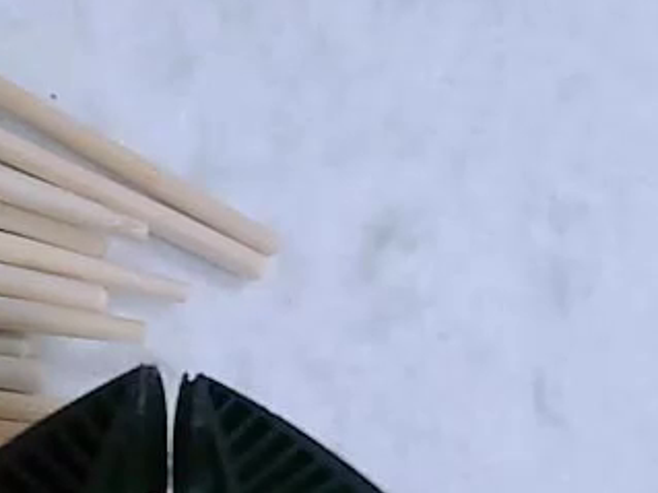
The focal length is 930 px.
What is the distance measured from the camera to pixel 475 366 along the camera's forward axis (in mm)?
202

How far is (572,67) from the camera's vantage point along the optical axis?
241 mm

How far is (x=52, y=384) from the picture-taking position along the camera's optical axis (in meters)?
0.17

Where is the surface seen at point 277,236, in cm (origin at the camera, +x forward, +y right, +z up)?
(19.4, -1.1, 0.2)

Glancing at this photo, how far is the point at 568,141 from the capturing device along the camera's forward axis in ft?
0.76

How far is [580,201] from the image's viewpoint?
228 mm

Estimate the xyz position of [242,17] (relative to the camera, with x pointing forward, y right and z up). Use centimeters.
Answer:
(20.9, -2.0, 5.2)

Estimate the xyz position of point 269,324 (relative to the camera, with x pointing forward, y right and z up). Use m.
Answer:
(0.187, -0.012, -0.016)

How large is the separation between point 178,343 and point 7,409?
1.36 inches

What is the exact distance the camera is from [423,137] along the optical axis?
0.22m

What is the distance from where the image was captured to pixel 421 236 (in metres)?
0.21

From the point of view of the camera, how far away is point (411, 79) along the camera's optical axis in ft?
0.72

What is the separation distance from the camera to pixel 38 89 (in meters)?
0.18

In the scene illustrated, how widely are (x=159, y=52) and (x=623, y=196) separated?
11.6 cm

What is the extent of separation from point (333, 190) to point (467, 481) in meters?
0.07

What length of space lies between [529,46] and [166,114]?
97 mm

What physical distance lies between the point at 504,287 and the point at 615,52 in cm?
7.6
